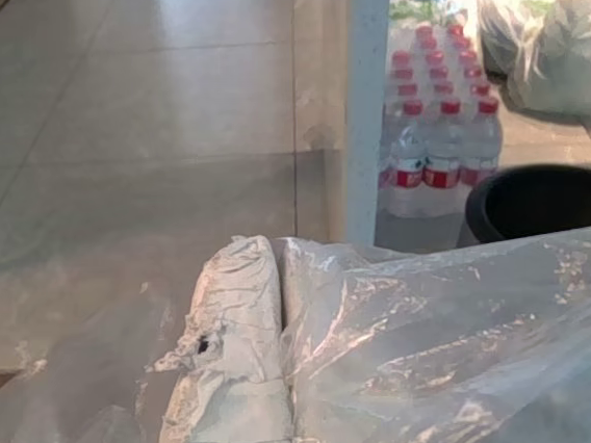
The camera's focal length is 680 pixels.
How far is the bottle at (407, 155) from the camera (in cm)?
120.4
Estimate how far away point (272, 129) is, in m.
1.523
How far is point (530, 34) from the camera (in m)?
1.491
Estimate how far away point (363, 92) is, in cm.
71.7
